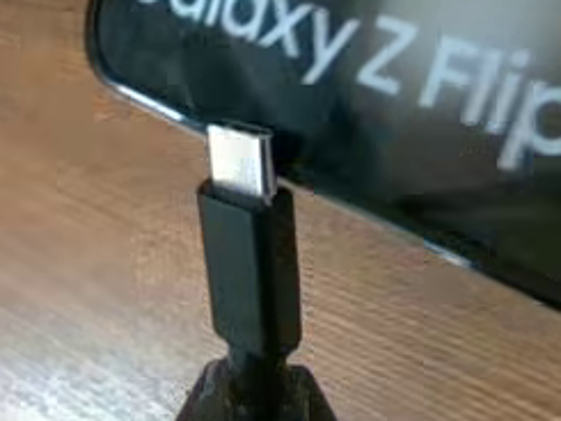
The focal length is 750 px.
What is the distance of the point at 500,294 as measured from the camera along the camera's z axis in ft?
0.611

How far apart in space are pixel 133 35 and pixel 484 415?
13.2 centimetres

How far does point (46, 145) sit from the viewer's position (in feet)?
0.955

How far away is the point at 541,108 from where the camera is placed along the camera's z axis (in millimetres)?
70

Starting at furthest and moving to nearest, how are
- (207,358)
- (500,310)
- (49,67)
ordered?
(49,67)
(207,358)
(500,310)

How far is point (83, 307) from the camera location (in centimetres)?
26.2

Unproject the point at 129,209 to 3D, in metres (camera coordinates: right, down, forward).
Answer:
(-0.053, -0.001, 0.260)

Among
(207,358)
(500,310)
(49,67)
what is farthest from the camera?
(49,67)

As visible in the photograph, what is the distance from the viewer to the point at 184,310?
0.238 meters

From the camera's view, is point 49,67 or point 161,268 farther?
point 49,67

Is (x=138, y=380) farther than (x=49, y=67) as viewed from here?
No

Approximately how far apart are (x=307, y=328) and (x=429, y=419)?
0.135 feet

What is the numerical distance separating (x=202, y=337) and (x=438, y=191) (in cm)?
16.5

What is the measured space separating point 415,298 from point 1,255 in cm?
17.3

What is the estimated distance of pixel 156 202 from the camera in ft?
0.830

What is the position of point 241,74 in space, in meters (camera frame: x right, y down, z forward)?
(-0.005, -0.017, 0.089)

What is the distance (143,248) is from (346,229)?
0.077m

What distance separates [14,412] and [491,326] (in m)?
0.174

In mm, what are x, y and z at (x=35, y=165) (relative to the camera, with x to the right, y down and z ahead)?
(-97, -18, 292)

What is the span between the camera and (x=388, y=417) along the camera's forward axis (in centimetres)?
19.6

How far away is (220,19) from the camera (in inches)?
3.53

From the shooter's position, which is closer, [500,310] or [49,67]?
[500,310]

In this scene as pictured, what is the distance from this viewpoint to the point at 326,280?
0.699 ft
